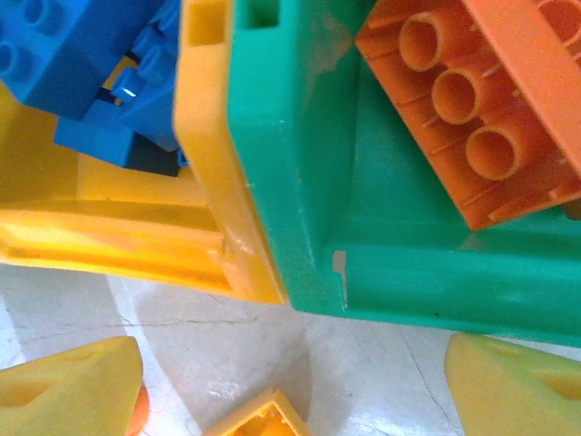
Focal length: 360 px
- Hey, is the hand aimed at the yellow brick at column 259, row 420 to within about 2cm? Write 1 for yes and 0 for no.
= 0
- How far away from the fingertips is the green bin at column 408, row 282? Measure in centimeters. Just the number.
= 3.6
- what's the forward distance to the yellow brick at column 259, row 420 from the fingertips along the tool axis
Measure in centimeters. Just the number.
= 1.0
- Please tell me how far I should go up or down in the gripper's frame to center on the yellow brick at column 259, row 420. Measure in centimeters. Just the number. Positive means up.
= -4.2
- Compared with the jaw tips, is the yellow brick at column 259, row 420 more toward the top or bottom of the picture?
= bottom
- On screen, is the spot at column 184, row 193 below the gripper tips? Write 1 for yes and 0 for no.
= 0
